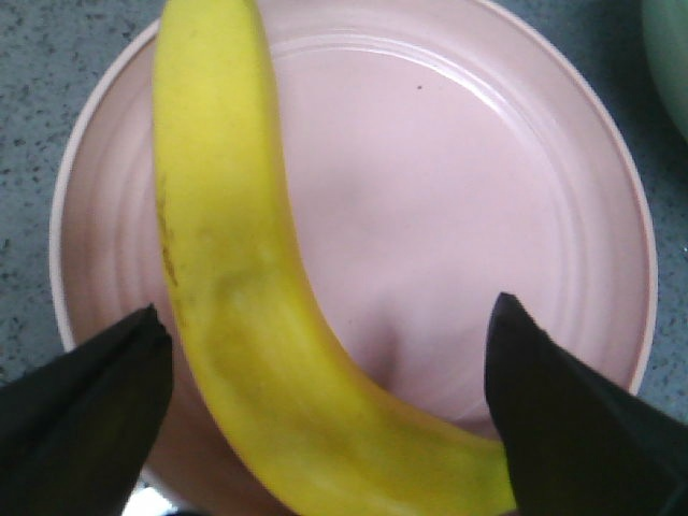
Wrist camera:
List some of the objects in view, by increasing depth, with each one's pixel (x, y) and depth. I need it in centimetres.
yellow banana: [318, 433]; 11.9 cm
pink plate: [443, 158]; 20.1 cm

